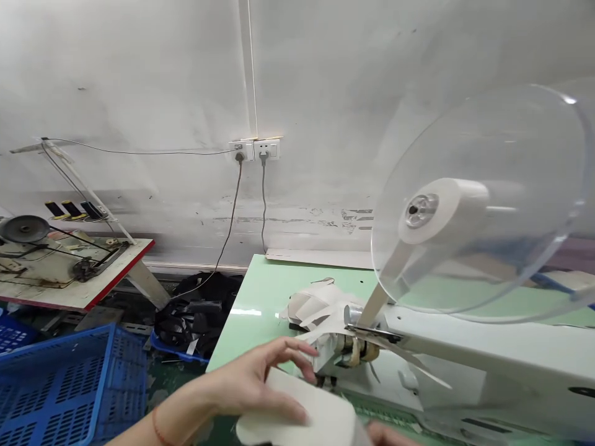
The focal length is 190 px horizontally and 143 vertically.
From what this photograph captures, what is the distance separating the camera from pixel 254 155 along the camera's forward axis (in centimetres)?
66.6

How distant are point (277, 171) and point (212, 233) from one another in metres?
0.60

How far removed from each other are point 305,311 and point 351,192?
61.7 cm

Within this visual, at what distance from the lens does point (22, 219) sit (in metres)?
0.42

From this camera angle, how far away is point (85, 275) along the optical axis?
638 millimetres

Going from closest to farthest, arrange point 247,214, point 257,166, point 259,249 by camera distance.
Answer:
point 257,166 → point 247,214 → point 259,249

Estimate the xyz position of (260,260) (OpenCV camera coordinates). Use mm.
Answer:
(-166, 218, 844)

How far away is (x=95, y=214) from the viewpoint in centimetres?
70.2

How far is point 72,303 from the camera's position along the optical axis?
553mm

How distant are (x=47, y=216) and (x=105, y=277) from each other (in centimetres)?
64.2

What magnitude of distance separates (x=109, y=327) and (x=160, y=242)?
64.9cm

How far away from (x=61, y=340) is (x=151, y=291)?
51.4 centimetres

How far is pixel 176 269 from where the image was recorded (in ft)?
4.62

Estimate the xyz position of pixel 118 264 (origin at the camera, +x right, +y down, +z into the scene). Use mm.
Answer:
(-863, 275, 745)

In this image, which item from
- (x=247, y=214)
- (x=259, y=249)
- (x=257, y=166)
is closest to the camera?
(x=257, y=166)

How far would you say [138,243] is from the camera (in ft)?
2.90

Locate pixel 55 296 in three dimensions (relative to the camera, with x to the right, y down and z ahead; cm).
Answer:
(-101.2, 42.9, 56.9)

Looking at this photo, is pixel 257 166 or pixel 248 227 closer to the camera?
pixel 257 166

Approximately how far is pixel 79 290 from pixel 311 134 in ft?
4.12

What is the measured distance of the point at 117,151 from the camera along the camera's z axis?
0.61 m

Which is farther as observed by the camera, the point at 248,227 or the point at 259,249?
the point at 259,249

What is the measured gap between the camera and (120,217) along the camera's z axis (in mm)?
899
